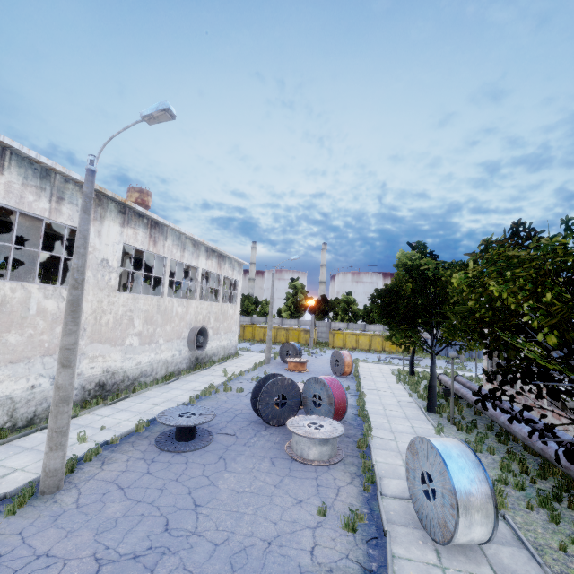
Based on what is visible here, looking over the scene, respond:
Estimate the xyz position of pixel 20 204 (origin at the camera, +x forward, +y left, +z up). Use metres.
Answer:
(10.30, 9.57, 2.94)

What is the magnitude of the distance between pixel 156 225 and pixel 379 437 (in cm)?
1639

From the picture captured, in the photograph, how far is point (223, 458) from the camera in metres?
9.44

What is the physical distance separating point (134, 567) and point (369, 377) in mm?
20725

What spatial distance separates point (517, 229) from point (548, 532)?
7.45 metres

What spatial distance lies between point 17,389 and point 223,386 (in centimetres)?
1007

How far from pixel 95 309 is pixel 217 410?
24.6ft

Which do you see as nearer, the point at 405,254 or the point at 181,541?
the point at 181,541

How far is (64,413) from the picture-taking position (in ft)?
24.4

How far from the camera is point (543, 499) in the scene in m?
7.85

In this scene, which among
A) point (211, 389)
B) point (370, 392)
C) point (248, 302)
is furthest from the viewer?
point (248, 302)

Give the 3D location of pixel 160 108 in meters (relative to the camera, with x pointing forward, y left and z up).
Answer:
(7.58, 3.35, 4.73)

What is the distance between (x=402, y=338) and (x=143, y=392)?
1448 cm

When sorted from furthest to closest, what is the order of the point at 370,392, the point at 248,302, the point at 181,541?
the point at 248,302, the point at 370,392, the point at 181,541

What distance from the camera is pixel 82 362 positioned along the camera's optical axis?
1295 cm

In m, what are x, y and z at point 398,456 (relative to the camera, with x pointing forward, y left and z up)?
(10.29, -4.00, -6.09)

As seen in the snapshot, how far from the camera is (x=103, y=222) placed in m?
13.8

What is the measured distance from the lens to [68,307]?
25.0 feet

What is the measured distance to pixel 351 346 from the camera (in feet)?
137

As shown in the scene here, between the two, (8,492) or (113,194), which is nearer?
(8,492)

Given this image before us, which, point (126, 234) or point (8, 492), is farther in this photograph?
point (126, 234)

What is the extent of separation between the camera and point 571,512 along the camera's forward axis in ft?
25.4

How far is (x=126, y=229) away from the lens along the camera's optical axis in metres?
15.2
